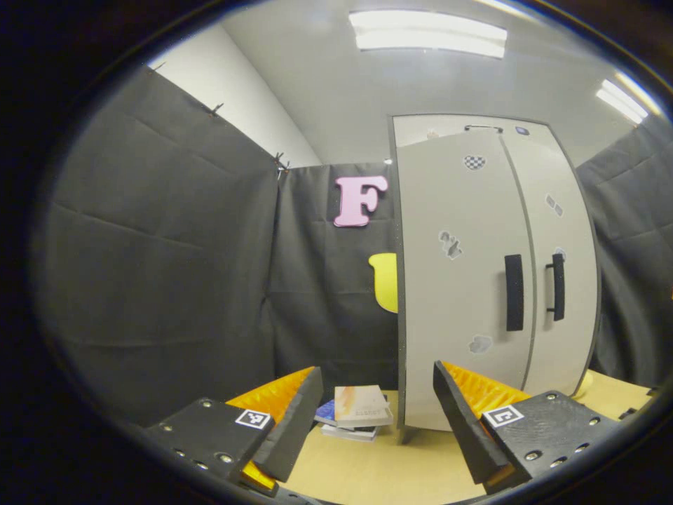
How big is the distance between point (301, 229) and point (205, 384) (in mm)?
994

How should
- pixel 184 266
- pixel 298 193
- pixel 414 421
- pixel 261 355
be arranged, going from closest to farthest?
pixel 414 421 < pixel 184 266 < pixel 261 355 < pixel 298 193

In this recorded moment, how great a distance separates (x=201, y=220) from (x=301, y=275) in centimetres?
58.6

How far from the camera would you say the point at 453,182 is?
464 millimetres

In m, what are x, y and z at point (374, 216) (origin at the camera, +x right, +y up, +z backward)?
(0.207, 0.227, -1.206)

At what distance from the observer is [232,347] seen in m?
0.821

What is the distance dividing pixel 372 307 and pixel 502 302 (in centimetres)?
75.8

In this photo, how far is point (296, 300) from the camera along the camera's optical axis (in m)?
1.109

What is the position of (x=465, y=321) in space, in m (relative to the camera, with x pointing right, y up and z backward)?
(0.272, -0.171, -0.402)

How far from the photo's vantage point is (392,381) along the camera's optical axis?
961mm

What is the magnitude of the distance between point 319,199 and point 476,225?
3.203 ft

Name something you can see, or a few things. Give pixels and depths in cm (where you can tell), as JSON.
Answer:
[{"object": "shoe cabinet", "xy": [483, 280], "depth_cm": 40.2}, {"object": "pale wooden bench", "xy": [371, 470]}]

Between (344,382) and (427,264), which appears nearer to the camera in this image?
(427,264)

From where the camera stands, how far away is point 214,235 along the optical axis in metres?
0.856

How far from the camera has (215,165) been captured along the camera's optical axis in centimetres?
85.8

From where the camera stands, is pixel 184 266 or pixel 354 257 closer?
pixel 184 266

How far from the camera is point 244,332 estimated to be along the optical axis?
35.58 inches

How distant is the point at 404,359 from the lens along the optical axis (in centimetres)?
44.7
